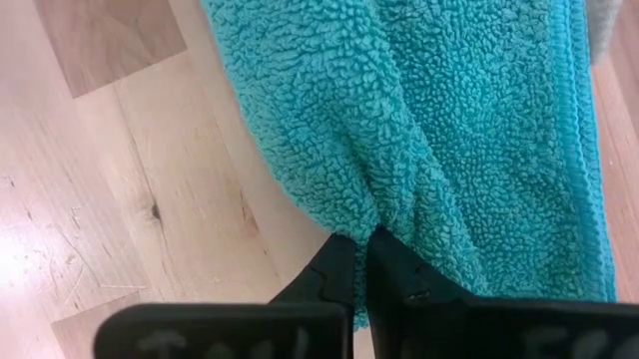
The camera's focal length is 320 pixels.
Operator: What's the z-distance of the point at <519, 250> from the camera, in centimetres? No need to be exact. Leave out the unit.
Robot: 10
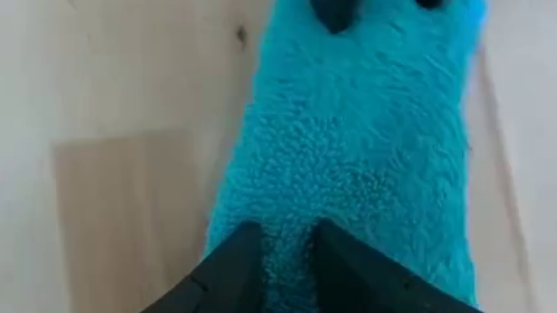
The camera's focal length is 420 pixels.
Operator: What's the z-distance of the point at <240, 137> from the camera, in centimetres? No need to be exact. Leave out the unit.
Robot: 11
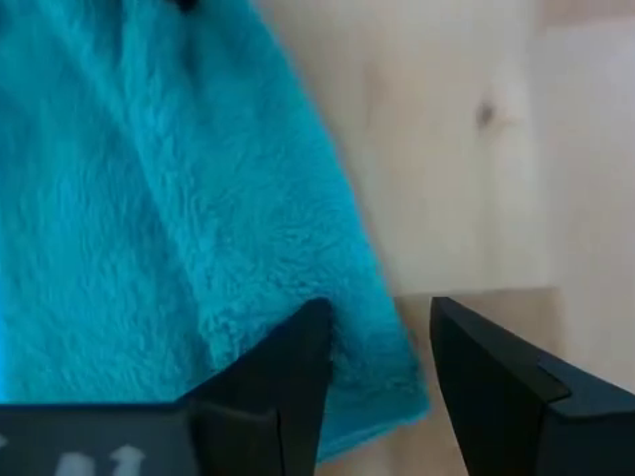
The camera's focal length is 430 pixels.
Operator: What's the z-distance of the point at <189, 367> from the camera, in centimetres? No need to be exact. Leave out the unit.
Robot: 12
